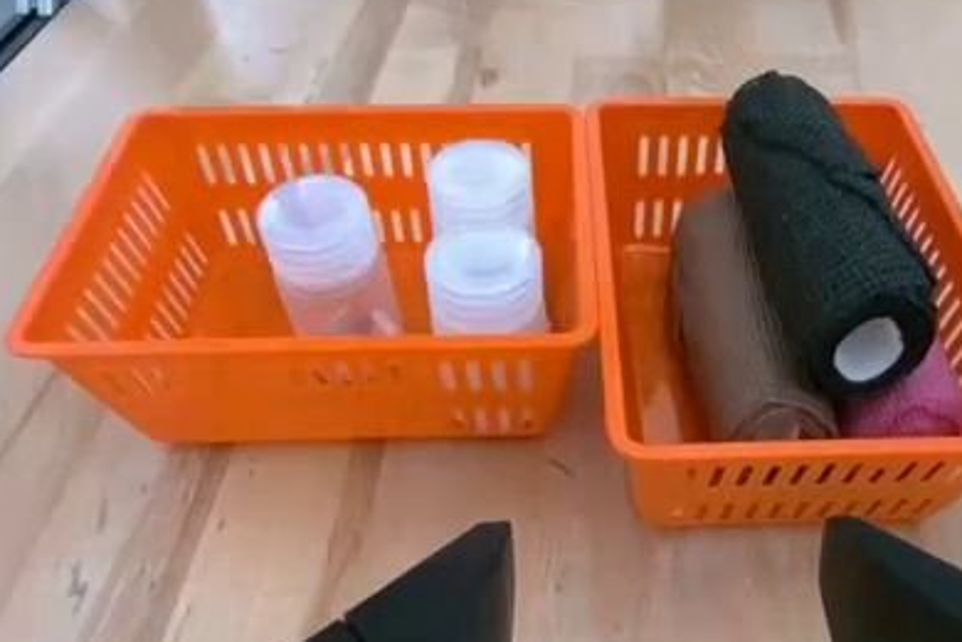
How wide does the black oblong roll measure? No need to be exact.
Approximately 36 millimeters.
What's the depth of the black oblong roll in this frame? No need to be exact.
Approximately 192 millimeters.
How far is the small translucent white vial at pixel 314,216 located from the black oblong roll at pixel 844,272? No need to be exact.
Approximately 146 millimeters.
